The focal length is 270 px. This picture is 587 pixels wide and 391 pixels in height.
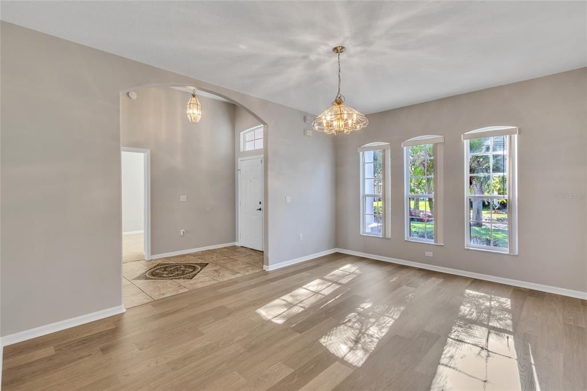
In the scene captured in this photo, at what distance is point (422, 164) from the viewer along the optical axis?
16.4ft

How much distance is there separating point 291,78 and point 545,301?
4386mm

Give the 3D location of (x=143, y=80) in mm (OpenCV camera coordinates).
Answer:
(-1856, -1418, 3383)

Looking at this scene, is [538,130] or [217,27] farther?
[538,130]

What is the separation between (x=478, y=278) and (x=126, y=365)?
477cm

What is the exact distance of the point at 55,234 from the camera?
2.81 metres

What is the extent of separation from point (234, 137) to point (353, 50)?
14.7 feet

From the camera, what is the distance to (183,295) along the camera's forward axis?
12.2 feet

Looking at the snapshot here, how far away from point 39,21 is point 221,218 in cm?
475

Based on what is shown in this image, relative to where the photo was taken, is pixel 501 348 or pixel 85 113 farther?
pixel 85 113

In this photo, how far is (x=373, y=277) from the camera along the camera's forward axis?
445 cm

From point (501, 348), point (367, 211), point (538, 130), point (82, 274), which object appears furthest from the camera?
point (367, 211)

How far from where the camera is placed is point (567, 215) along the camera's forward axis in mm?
3645

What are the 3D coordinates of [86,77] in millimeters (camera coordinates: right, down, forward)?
(-2263, -1293, 2994)

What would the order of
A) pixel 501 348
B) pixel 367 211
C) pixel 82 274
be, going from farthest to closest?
pixel 367 211 → pixel 82 274 → pixel 501 348

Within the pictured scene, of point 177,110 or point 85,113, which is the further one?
point 177,110

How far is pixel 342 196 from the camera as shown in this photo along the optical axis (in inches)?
241

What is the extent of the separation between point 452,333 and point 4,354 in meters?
4.11

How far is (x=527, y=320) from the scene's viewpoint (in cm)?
296

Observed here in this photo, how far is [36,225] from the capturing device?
2717mm

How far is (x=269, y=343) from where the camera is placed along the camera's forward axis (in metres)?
2.55

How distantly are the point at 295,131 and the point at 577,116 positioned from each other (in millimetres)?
4070

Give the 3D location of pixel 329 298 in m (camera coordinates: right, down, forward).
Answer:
(0.47, 1.35, 3.60)
